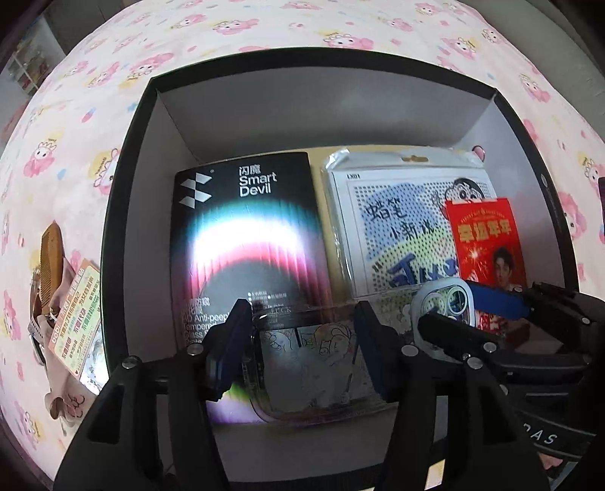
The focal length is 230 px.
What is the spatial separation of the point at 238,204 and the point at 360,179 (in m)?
0.088

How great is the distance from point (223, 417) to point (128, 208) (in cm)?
13.7

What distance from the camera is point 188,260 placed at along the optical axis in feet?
0.456

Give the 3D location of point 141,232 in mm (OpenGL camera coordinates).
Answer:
(-87, 7, -106)

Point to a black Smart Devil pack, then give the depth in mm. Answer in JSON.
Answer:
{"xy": [246, 234], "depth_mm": 144}

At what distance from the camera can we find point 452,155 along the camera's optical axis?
7.21 inches

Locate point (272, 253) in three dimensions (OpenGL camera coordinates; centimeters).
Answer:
(-1.7, -0.5, -14.2)

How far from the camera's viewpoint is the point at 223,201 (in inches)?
5.86

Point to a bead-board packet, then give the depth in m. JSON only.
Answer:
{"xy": [393, 226], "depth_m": 0.153}

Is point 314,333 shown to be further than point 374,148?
No

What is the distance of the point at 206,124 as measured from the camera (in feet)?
0.512

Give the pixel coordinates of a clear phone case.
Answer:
(313, 362)

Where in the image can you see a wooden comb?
(51, 257)

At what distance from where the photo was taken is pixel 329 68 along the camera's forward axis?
126mm

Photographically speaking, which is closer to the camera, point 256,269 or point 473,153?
point 256,269

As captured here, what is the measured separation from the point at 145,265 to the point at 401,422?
0.133 m

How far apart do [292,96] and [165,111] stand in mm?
95

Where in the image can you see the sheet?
(264, 22)

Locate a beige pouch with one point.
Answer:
(61, 393)

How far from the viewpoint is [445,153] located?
0.184m

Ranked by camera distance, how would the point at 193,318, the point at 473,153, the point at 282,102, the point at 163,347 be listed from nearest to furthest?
1. the point at 163,347
2. the point at 193,318
3. the point at 282,102
4. the point at 473,153

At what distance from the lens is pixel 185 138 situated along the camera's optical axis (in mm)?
164

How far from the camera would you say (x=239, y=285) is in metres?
0.136
